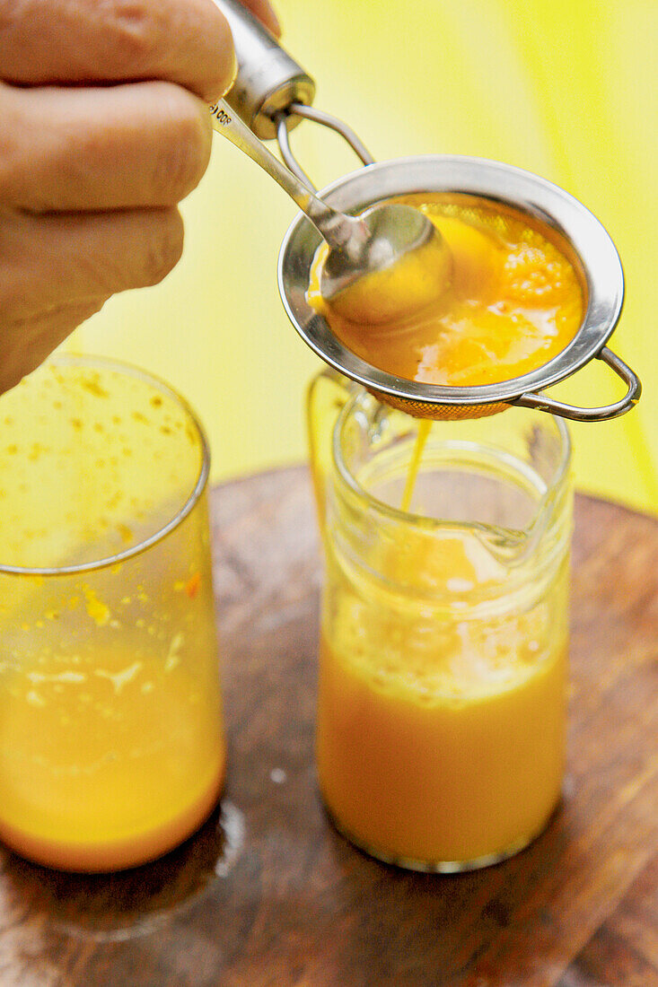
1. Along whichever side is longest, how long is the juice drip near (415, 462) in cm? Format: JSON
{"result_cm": 2.4}
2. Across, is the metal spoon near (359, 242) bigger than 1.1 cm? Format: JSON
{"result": true}
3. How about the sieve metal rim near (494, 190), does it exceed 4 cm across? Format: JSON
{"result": true}
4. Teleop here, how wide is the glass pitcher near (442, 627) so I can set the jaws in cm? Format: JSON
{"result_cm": 6.2}
